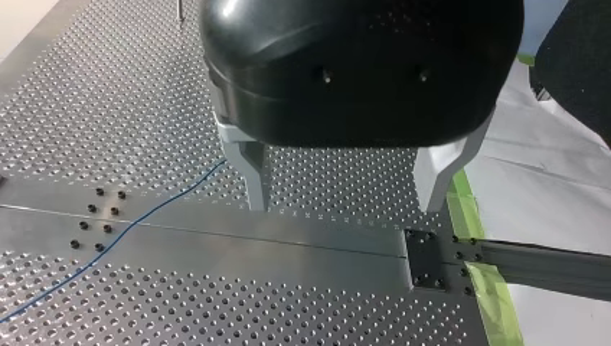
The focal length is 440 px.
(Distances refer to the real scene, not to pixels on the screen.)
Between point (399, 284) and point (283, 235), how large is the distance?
17.6 centimetres

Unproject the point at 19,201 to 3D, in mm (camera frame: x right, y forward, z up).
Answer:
(-388, 585, -19)

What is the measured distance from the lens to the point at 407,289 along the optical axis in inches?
23.75

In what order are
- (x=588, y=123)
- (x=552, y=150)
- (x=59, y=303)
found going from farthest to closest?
1. (x=588, y=123)
2. (x=552, y=150)
3. (x=59, y=303)

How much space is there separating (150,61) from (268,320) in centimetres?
57.3

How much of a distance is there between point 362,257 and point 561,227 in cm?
37.4

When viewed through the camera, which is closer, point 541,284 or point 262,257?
point 262,257

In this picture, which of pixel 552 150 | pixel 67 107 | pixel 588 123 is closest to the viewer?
pixel 67 107

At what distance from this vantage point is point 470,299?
2.004 ft

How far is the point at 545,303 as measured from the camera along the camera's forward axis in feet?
2.061

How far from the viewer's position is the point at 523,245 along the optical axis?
27.71 inches

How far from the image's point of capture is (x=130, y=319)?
0.506m

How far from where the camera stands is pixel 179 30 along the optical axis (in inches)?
36.97

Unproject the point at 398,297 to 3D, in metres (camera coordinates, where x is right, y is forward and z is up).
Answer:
(0.119, 0.591, -0.150)

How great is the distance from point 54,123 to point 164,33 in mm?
332

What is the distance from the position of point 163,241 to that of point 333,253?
23.2 centimetres

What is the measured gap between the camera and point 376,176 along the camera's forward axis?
29.36 inches

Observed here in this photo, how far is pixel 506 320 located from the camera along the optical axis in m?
0.598

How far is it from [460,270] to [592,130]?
58.5 cm

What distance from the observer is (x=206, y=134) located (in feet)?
2.420

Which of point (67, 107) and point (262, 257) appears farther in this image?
point (67, 107)

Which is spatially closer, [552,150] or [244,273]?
[244,273]

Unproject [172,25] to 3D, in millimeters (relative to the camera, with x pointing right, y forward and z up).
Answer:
(-298, 949, 348)
